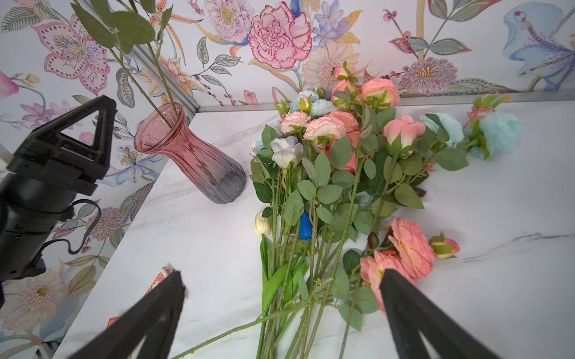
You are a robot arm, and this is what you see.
Input: I need the distance from the fingertips to the pink-grey vase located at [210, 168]. Reply in plain English.
Output: The pink-grey vase lies roughly 33.4 cm from the fingertips.
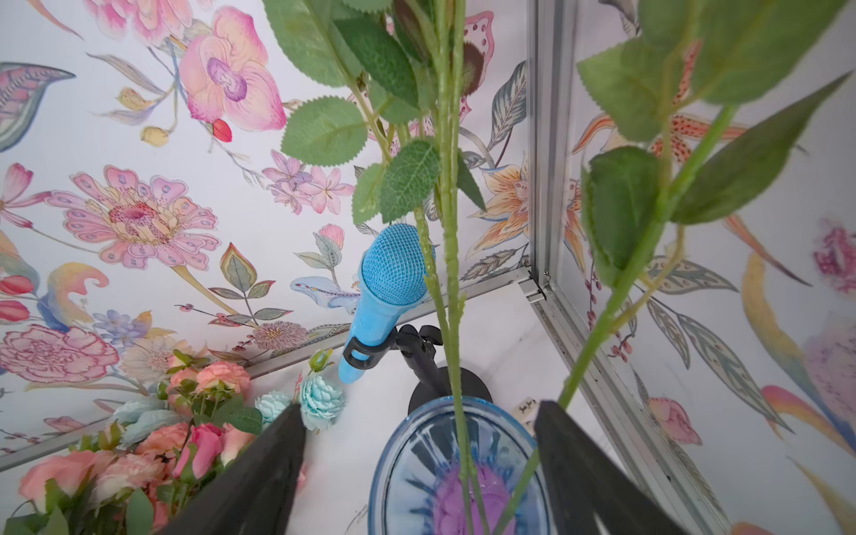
Input: I need the distance from the fingertips to the pink bloom located at [227, 80]. Reply in plain English.
Output: The pink bloom located at [227, 80] lies roughly 33.3 cm from the fingertips.
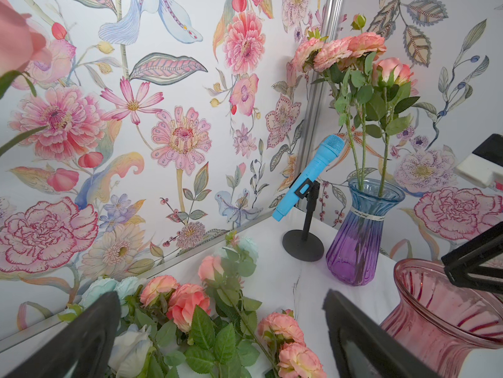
Input: I need the distance from the fingertips to the pink bloom located at [42, 235]. Reply in plain English.
Output: The pink bloom located at [42, 235] lies roughly 42.1 cm from the fingertips.
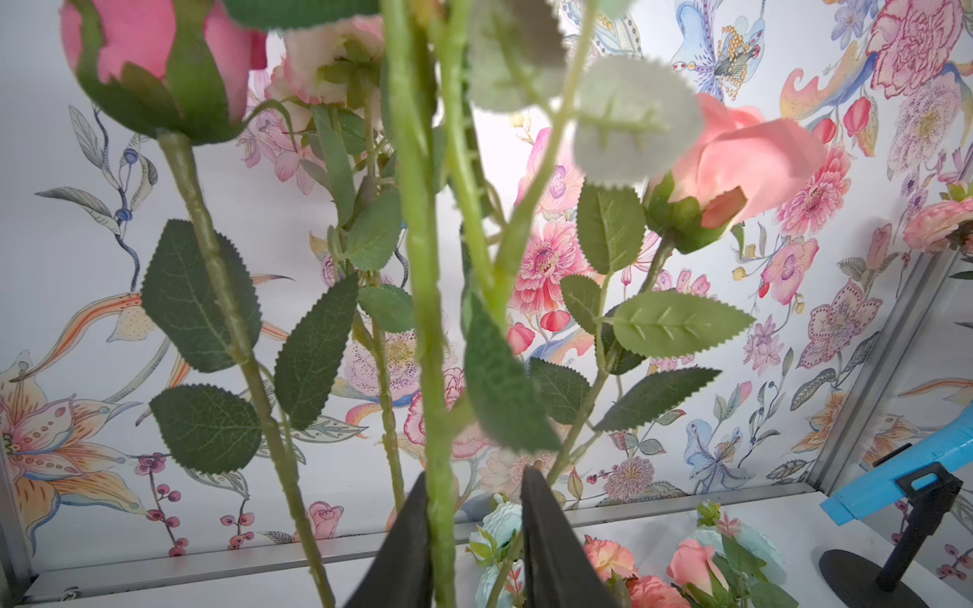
Input: I need the distance from the fingertips to the green stem located at [174, 142]. Reply in plain English.
Output: The green stem located at [174, 142] lies roughly 13.2 cm from the fingertips.
